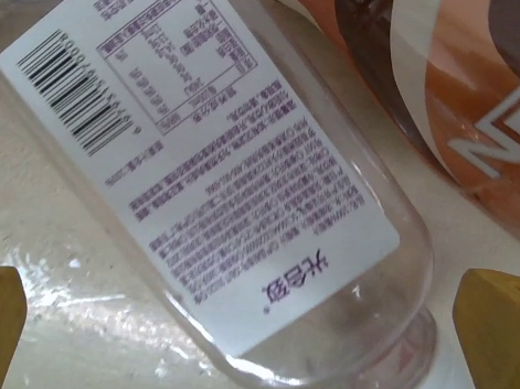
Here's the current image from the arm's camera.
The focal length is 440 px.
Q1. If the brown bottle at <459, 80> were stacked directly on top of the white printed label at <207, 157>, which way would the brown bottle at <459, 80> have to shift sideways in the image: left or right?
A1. Left

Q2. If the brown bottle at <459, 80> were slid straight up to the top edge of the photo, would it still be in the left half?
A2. No

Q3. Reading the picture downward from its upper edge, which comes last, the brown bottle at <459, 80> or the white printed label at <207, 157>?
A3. The white printed label

